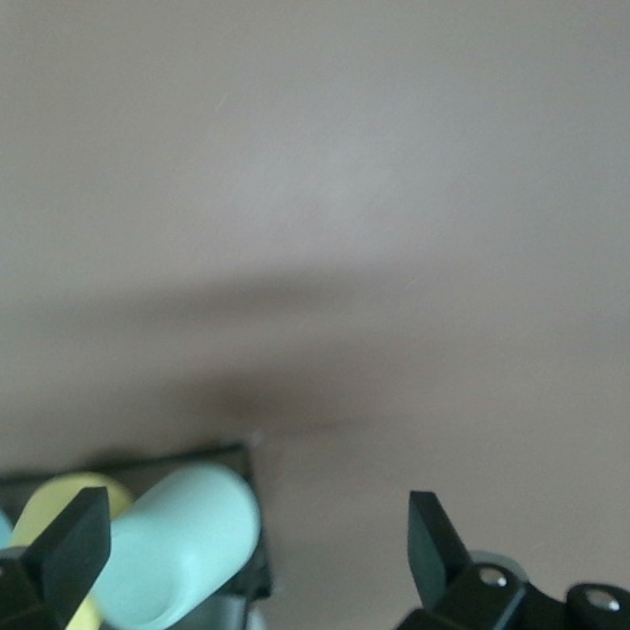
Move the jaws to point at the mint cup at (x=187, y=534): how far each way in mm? 47 to the left; 67 down
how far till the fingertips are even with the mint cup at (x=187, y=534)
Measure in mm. 98
